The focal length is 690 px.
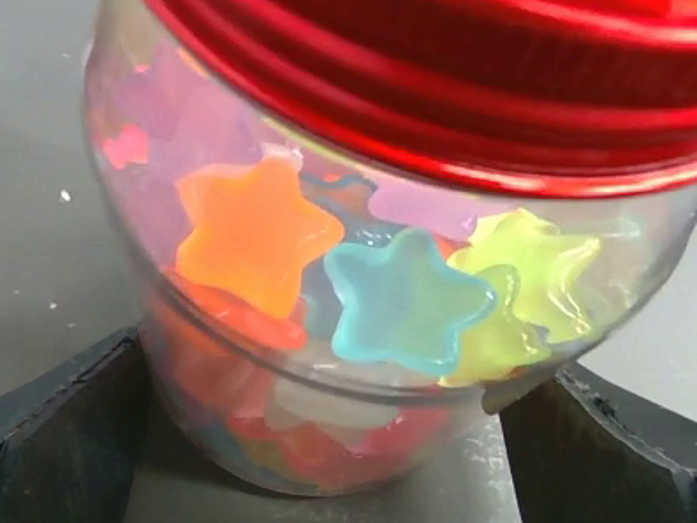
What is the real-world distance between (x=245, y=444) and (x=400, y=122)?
0.078 metres

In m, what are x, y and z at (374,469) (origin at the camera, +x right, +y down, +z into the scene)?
(0.005, 0.039, 0.131)

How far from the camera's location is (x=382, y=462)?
0.126 m

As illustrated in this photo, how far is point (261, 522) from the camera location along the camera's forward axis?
0.461 ft

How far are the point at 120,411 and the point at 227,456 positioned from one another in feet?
0.073

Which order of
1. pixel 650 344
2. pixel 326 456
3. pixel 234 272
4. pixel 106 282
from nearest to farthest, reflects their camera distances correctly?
1. pixel 234 272
2. pixel 326 456
3. pixel 106 282
4. pixel 650 344

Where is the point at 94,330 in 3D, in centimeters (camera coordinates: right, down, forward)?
(-5.7, 1.5, 15.2)

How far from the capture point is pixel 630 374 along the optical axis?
0.178 metres

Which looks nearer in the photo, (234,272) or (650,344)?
(234,272)

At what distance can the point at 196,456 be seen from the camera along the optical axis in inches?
5.67

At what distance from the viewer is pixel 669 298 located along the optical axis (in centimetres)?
19.2

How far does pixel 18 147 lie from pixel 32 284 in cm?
4.0

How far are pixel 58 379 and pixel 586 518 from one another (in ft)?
0.273

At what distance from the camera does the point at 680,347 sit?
0.607ft

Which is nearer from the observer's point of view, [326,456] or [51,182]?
[326,456]

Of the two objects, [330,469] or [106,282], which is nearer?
[330,469]

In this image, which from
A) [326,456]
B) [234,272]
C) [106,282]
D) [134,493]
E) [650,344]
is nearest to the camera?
[234,272]

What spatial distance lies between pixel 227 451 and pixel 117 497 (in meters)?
0.022

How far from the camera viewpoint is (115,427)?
12.3 centimetres

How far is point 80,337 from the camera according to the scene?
0.495 feet

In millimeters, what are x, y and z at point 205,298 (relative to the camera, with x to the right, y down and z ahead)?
(-19, 5, 90)

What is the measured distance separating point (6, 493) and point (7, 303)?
0.080 meters

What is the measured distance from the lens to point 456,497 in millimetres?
152
